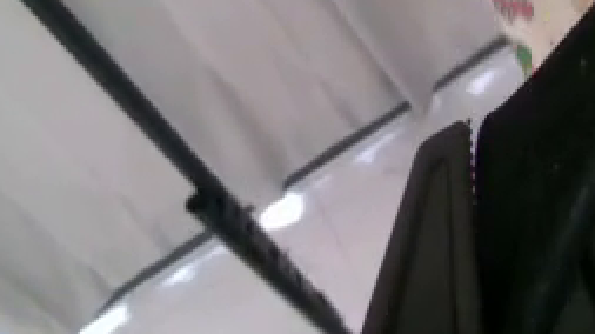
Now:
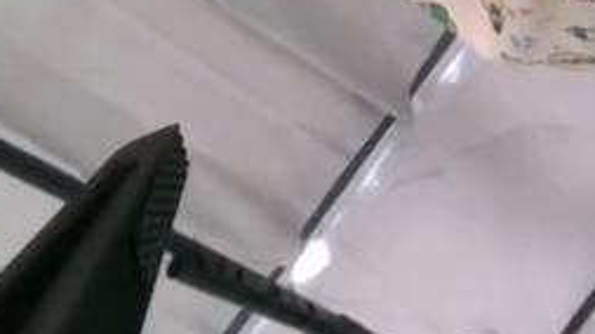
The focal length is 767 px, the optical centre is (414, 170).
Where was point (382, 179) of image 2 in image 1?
[376, 160]
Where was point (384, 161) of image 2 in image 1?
[385, 144]
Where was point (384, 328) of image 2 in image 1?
[331, 301]
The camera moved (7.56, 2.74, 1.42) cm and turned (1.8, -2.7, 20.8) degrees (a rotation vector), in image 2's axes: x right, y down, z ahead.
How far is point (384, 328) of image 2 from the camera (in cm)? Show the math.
In image 1: (331, 301)
Lens distortion: small
With the camera's turn undone = (331, 301) rotated by (-1.8, 2.7, -20.8) degrees = (423, 340)
Disparity in x = 423 − 384 = 39 px
Pixels from centre = 423 − 414 = 9 px
Depth = (focal length × move right − pixels from centre × move ahead) / disparity = (767 × 7.56 − 9 × 1.42) / 39 = (5798.52 − 12.78) / 39 = 5785.74 / 39 = 148.4 cm
